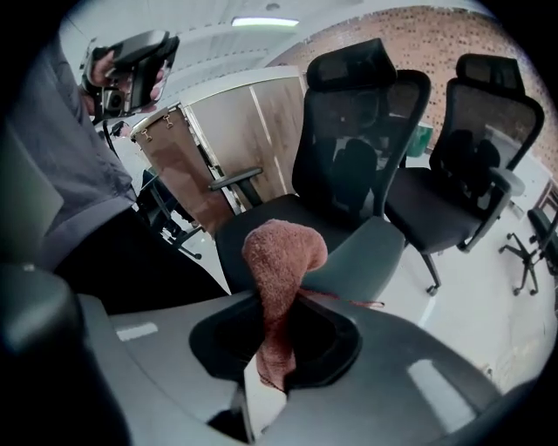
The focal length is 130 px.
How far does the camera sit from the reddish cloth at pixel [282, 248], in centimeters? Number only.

9.4

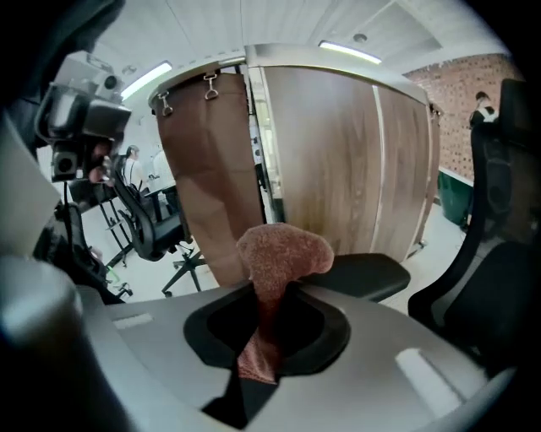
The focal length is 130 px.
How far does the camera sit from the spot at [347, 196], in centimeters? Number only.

35.5

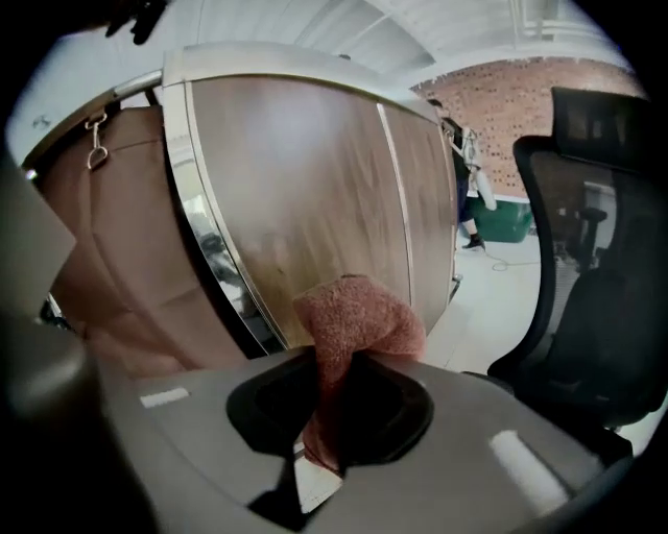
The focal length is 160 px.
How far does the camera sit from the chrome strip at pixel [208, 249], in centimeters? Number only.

14.4

